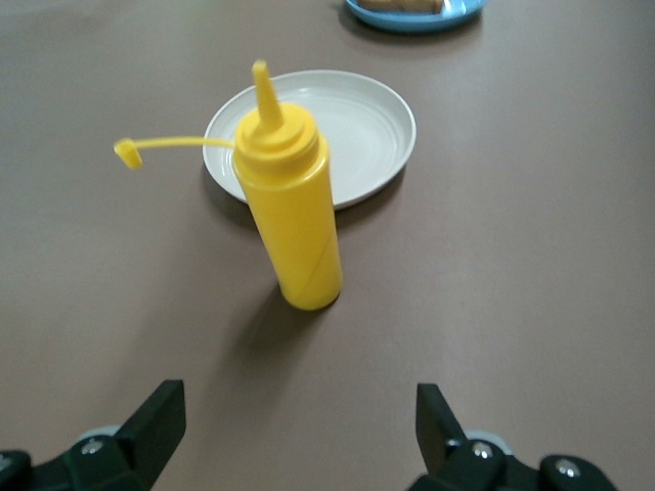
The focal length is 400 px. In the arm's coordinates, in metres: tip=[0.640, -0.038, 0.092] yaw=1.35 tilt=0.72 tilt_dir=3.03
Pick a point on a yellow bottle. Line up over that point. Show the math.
Yellow bottle: pixel (280, 148)
Where the gripper would land: (325, 431)
Gap right in the picture ≈ -0.005 m
Gap up in the picture ≈ 0.089 m
Picture right, in the arm's axes = (cos(yaw), sin(yaw)) = (cos(1.35), sin(1.35)) = (0.219, 0.976)
Picture up, in the arm's axes = (-sin(yaw), cos(yaw)) = (-0.976, 0.219)
Move = gap right × picture right + gap up × picture up = -0.005 × (0.219, 0.976) + 0.089 × (-0.976, 0.219) = (-0.088, 0.015) m
Goal = tip + move = (0.640, -0.038) + (-0.088, 0.015) = (0.552, -0.023) m
Length of the move = √((-0.088)² + 0.015²) = 0.089 m
Lined up already (within 0.02 m)? 0.089 ≥ 0.02, so no
